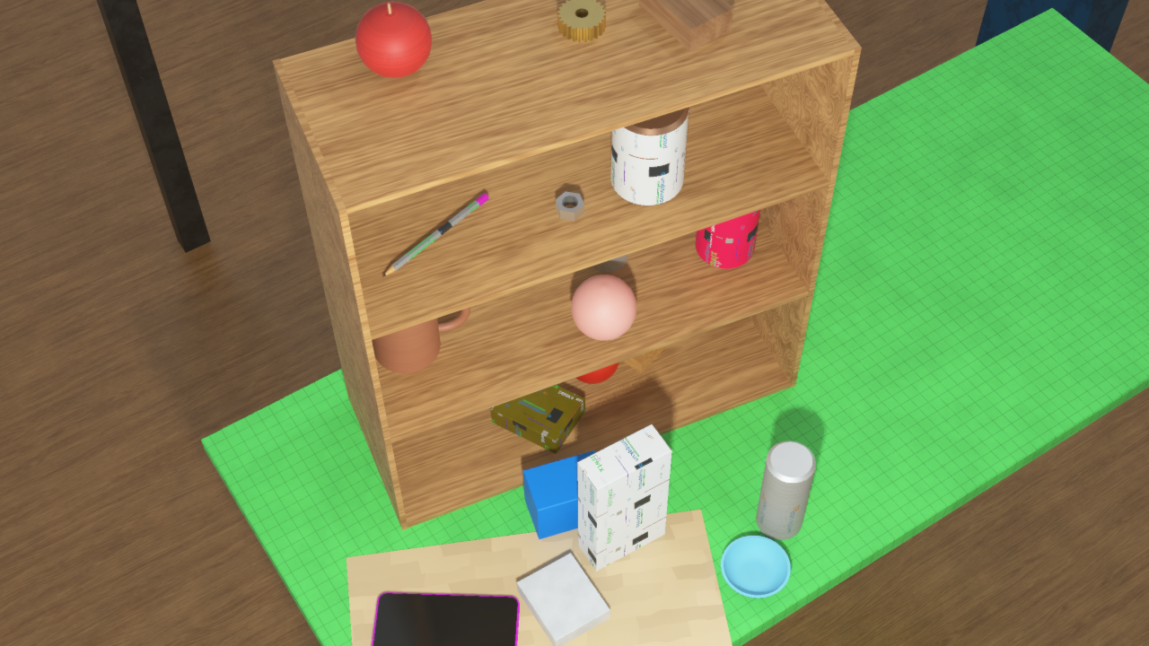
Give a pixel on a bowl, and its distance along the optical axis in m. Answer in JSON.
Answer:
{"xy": [755, 566], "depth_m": 1.688}

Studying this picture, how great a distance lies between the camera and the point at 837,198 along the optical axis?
2022mm

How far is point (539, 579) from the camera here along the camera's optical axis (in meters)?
1.659

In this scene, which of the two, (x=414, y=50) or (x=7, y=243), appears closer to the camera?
(x=414, y=50)

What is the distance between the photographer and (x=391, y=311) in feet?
4.743

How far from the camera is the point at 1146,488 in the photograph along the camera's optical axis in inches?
109.95

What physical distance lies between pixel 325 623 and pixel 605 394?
43.0 cm

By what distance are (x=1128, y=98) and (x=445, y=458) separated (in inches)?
43.62

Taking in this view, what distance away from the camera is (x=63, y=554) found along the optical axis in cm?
272.6

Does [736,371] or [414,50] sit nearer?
[414,50]

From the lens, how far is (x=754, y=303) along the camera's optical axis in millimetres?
1678

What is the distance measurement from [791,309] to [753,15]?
436mm

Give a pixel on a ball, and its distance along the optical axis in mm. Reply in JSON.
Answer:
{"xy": [603, 307], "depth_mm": 1596}

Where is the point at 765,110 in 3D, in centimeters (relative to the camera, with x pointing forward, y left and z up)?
(160.4, -20.3, 22.6)

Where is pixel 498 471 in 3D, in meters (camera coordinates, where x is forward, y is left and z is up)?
(1.762, 0.089, -0.173)

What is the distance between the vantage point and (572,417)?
1772 mm

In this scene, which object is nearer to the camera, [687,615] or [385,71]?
[385,71]

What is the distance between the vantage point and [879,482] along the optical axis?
5.766 feet

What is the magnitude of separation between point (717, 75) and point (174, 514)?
174.1 cm
